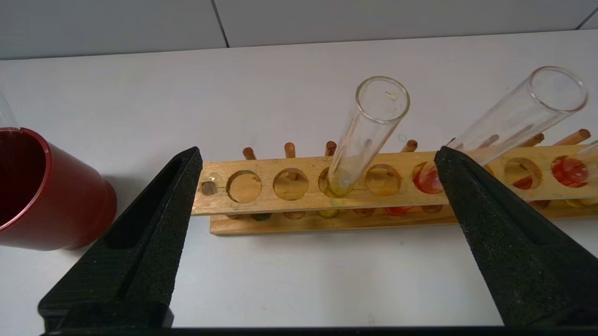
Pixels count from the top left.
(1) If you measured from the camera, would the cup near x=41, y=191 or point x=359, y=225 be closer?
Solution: The cup near x=41, y=191.
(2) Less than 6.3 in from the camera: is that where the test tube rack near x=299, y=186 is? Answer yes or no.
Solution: no
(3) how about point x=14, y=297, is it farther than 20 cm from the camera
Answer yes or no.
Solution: yes
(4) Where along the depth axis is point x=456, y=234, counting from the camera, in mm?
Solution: Maybe 266 mm.
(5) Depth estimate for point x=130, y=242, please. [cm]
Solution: I'd estimate 7.7 cm.
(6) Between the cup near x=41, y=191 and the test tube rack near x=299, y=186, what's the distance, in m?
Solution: Close to 0.171 m.
